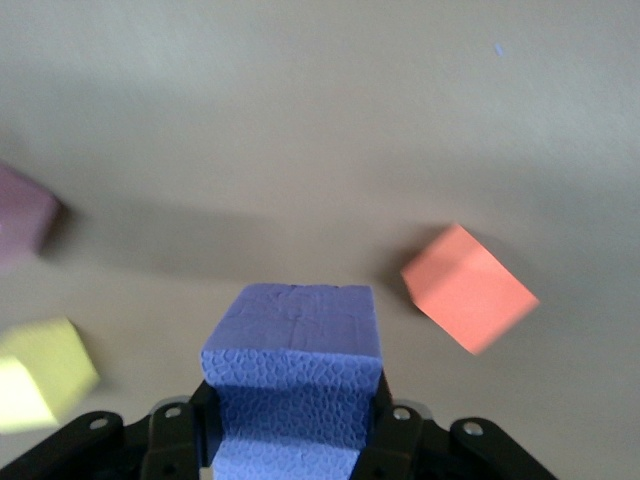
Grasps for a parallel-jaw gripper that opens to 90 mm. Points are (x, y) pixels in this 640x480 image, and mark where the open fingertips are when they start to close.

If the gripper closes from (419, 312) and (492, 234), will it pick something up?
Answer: Yes

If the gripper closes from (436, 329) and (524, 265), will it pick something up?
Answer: Yes

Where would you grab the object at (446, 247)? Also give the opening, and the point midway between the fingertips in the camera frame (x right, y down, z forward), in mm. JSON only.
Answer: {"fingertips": [[429, 322], [500, 241]], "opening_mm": 83, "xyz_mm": [109, 31, 300]}

